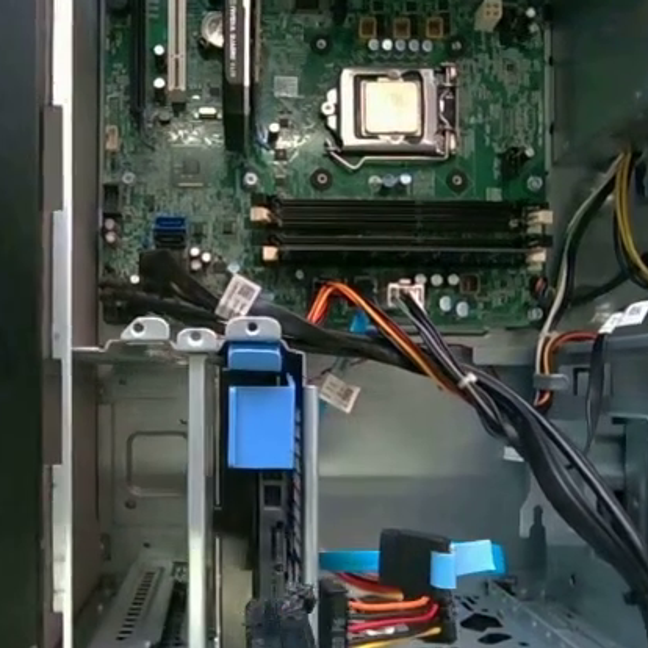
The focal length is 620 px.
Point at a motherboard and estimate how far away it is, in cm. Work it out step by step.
Pixel: (296, 144)
Opposite edges: (104, 165), (547, 165)
Size in pixels = 547 − 104 = 443 px
Actual size ≈ 24.4 cm
Distance from the camera = focal length × actual size / size in pixels = 620 × 24.4 / 443 = 34.1 cm
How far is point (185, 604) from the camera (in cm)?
27.9
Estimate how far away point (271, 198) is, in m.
0.323
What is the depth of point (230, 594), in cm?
20.2
